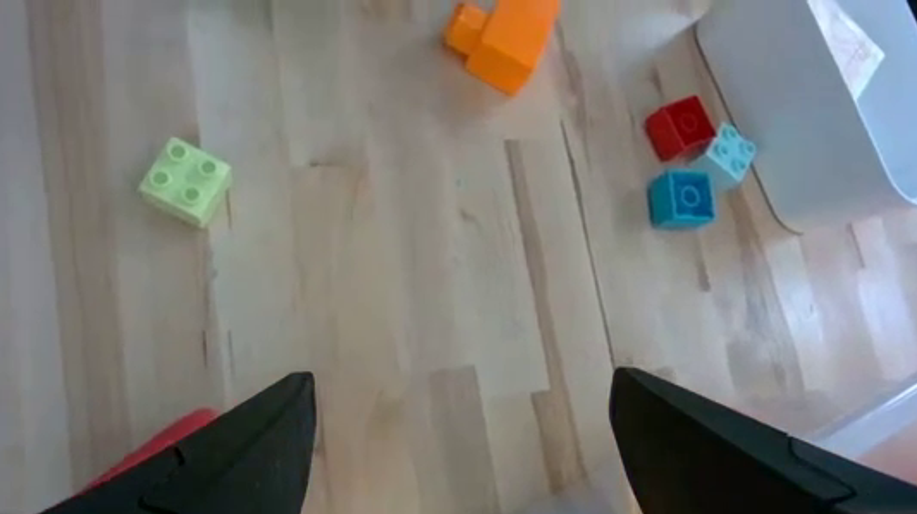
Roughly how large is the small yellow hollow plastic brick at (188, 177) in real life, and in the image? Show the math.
Physical size ≈ 3.5 cm
Edge pixels: (169, 214), (203, 152)
Apparent size = sqrt((203 - 169)^2 + (214 - 152)^2) = 71 px
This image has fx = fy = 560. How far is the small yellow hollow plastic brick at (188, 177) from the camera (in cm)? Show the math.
Distance = focal length * physical size / apparent size = 560 * 3.5 / 71 = 27.6 cm
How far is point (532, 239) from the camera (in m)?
0.342
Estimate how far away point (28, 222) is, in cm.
26.8
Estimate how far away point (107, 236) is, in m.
0.277
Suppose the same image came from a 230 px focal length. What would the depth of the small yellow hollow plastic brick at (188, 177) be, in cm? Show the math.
Distance = focal length * physical size / apparent size = 230 * 3.5 / 71 = 11.3 cm
